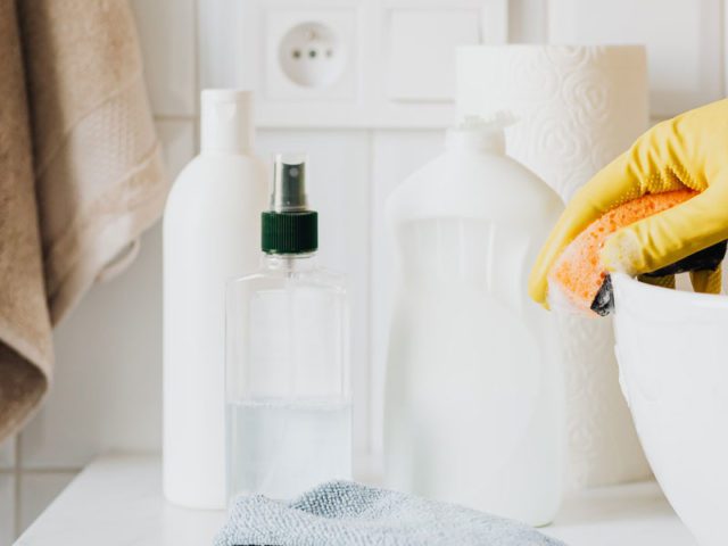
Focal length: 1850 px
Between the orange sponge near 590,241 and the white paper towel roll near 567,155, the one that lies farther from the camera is the white paper towel roll.
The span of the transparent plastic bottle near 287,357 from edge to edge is 6 cm.
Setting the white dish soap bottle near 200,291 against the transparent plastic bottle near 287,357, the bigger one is the white dish soap bottle.
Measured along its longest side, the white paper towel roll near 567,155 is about 23 cm.
